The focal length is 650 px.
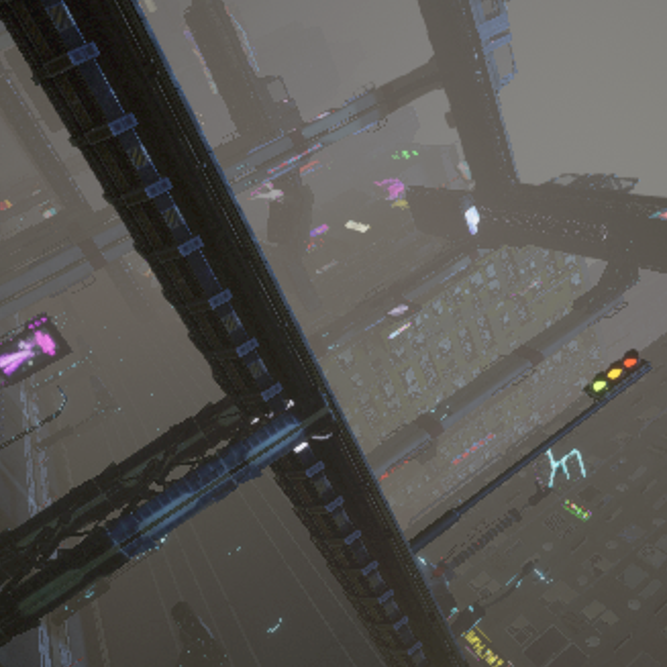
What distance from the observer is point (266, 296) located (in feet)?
49.9

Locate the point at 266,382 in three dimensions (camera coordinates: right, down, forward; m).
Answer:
(-1.60, 1.23, 15.94)

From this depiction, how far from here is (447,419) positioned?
42.7m

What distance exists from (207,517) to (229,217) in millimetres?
25987

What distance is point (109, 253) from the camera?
49.1 meters

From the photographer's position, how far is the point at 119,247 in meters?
49.4

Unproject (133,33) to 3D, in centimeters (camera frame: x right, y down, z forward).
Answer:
(-395, -594, 1359)

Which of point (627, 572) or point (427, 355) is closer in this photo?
point (627, 572)

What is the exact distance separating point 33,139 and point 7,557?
175 feet

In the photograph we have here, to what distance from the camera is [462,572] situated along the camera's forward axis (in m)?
40.4

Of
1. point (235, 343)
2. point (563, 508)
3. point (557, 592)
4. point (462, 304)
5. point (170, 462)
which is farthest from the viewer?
point (462, 304)

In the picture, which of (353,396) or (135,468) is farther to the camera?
(353,396)

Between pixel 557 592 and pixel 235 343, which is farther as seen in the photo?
pixel 557 592

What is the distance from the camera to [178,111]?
13876 mm

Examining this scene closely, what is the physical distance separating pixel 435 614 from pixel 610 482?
76.5 ft

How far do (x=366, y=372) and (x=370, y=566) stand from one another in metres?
56.2

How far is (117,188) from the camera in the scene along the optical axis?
14.1 meters

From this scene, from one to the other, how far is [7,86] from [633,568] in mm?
61580

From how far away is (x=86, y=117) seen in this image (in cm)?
1317

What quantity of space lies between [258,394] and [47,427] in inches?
1586

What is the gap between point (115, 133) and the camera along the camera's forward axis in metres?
13.1

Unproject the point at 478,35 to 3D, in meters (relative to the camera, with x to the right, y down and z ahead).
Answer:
(11.17, -22.52, 50.37)

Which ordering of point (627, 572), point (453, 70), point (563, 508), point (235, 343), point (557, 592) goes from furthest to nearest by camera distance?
point (453, 70)
point (563, 508)
point (557, 592)
point (627, 572)
point (235, 343)
